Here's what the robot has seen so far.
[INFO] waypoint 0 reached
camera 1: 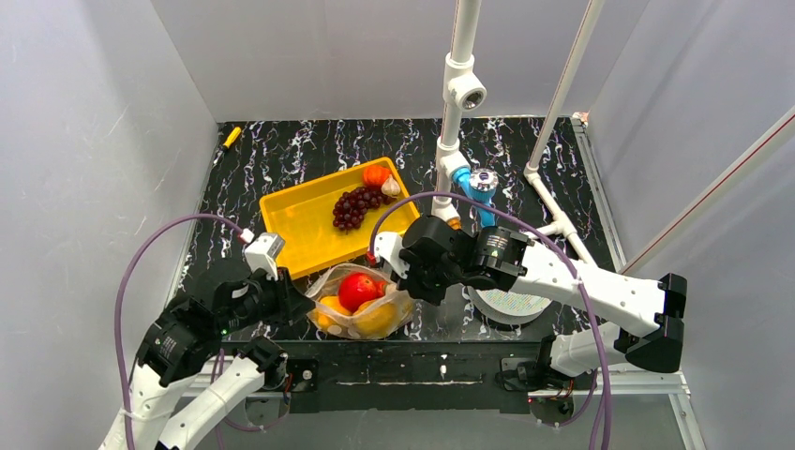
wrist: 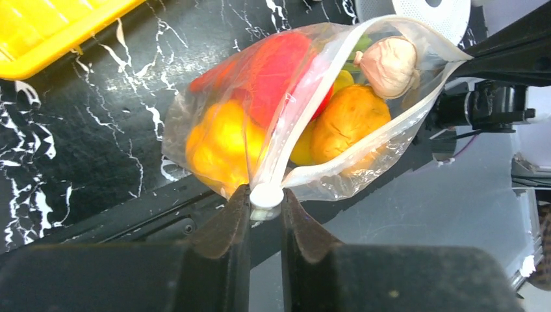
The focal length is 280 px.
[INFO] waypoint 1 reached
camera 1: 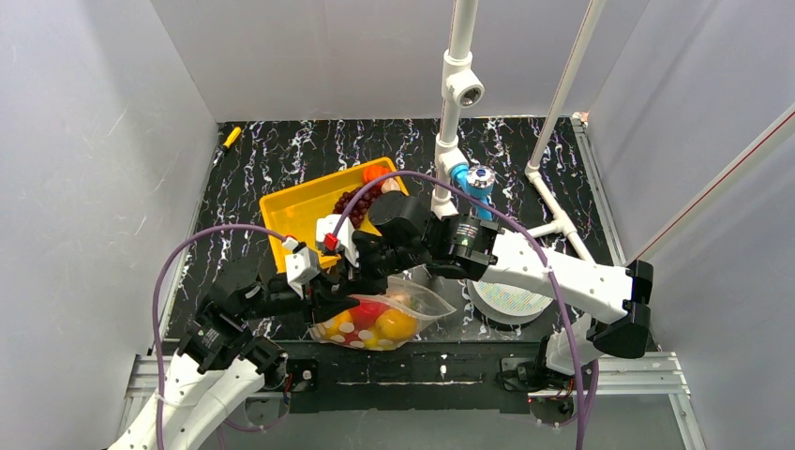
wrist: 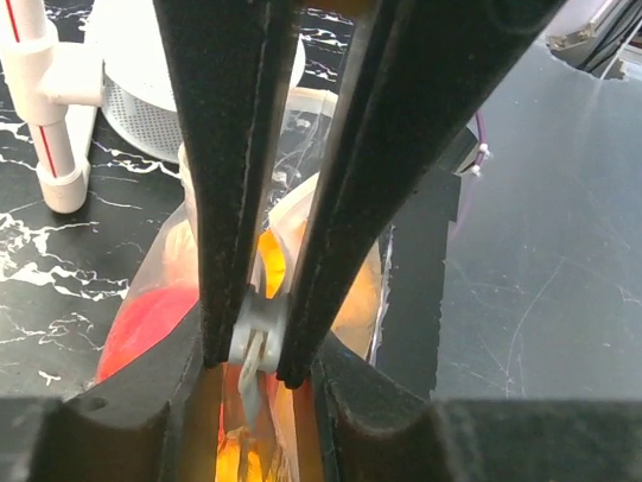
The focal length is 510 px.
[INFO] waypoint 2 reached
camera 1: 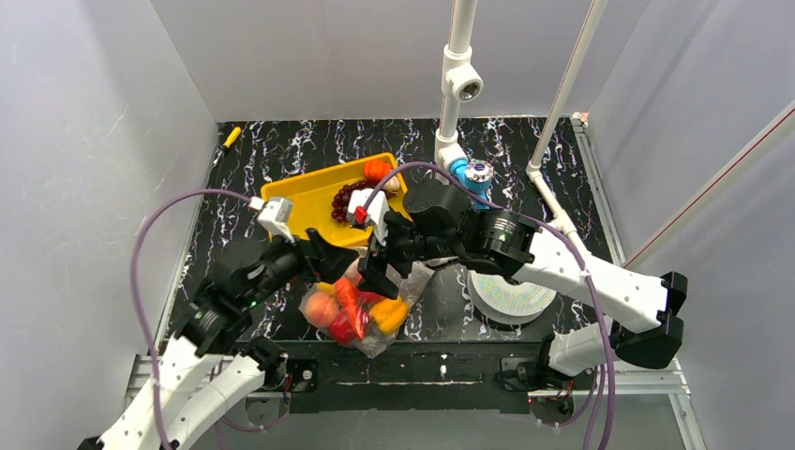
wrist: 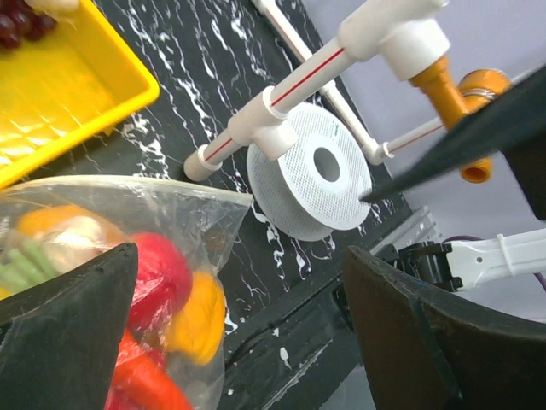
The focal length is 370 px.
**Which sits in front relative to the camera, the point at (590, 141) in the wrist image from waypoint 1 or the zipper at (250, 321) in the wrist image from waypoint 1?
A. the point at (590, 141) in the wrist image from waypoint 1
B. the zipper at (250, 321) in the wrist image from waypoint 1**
B

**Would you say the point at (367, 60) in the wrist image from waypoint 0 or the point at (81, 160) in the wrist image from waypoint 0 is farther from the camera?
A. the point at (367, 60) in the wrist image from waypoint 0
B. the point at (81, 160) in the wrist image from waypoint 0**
B

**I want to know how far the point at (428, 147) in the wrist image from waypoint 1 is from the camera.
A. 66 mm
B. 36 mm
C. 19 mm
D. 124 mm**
A

